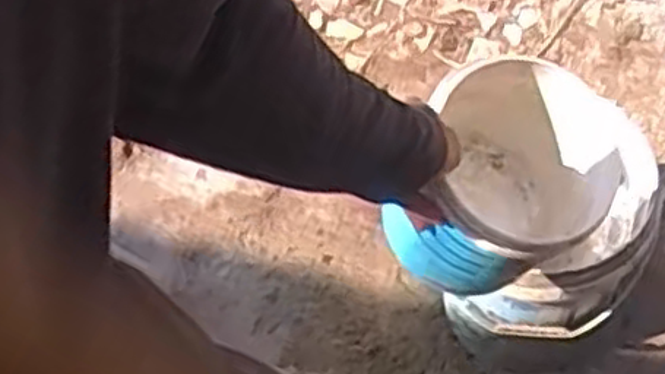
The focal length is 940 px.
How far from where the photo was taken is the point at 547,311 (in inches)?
47.35

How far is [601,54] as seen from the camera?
5.414ft

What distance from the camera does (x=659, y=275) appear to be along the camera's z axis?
146.0 centimetres

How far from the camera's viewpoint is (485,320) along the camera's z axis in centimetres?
126.5

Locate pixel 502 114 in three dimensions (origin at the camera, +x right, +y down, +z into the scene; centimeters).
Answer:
(16.5, -7.1, 91.1)

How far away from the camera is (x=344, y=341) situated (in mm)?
1463

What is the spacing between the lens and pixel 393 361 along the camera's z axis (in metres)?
1.443

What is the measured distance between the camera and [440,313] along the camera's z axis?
1.459 metres

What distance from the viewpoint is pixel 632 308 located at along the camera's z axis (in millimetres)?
1421

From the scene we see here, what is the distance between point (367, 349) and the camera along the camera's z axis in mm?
1453

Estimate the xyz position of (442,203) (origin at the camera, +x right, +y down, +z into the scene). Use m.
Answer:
(0.090, 0.014, 0.771)
